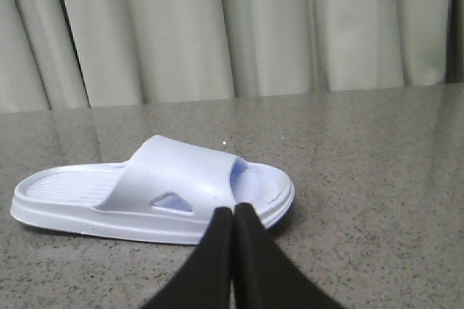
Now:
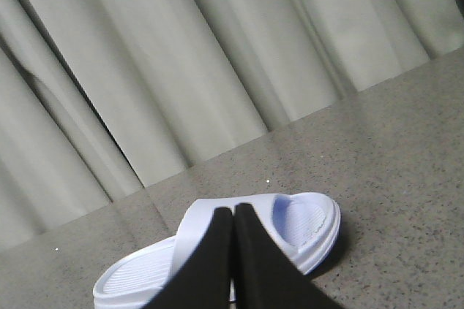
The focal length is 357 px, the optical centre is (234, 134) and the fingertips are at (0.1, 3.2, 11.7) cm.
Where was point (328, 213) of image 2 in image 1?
[284, 190]
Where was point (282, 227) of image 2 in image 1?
[234, 189]
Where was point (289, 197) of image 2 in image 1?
[247, 164]
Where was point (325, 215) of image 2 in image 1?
[280, 190]
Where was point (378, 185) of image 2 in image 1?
[329, 180]
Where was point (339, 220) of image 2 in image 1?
[291, 200]
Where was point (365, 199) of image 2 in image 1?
[315, 189]
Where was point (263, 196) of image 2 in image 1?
[225, 155]
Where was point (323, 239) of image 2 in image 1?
[272, 212]
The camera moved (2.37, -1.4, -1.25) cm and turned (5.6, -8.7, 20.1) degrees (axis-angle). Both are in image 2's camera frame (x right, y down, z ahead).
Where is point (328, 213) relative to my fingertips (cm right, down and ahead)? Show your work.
Match in image 1: (284, 190)
Lens distortion: small
With the camera's turn undone = (284, 190) rotated by (-5.6, 8.7, -20.1) degrees = (365, 197)
Parallax in x = 365 - 328 = 37 px
Pixels from centre = 365 - 234 = 131 px
Depth = (focal length · move right - pixels from centre · move ahead) / parallax = (357 · 2.37 - 131 · (-1.25)) / 37 = (846.09 - (-163.75)) / 37 = 1009.84 / 37 = 27.3 cm
Right of the camera = (x - centre x) · depth / focal length = (328 - 234) · 27.3 / 357 = 7.2 cm
Down from the camera = (y - centre y) · depth / focal length = (213 - 134) · 27.3 / 357 = 6.0 cm
Offset = (right, down, depth) - fingertips = (7.2, 6.0, 27.3) - (0.1, 3.2, 11.7) = (7.1, 2.8, 15.6) cm
Between the fingers? no
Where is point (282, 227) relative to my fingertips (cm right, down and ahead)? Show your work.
Match in image 1: (234, 189)
Lens distortion: small
With the camera's turn undone = (234, 189) rotated by (-5.6, 8.7, -20.1) degrees = (314, 213)
Parallax in x = 314 - 282 = 32 px
Pixels from centre = 314 - 234 = 80 px
Depth = (focal length · move right - pixels from centre · move ahead) / parallax = (357 · 2.37 - 80 · (-1.25)) / 32 = (846.09 - (-100)) / 32 = 946.09 / 32 = 29.6 cm
Right of the camera = (x - centre x) · depth / focal length = (282 - 234) · 29.6 / 357 = 4.0 cm
Down from the camera = (y - centre y) · depth / focal length = (227 - 134) · 29.6 / 357 = 7.7 cm
Offset = (right, down, depth) - fingertips = (4.0, 7.7, 29.6) - (0.1, 3.2, 11.7) = (3.9, 4.5, 17.9) cm
Between the fingers? no
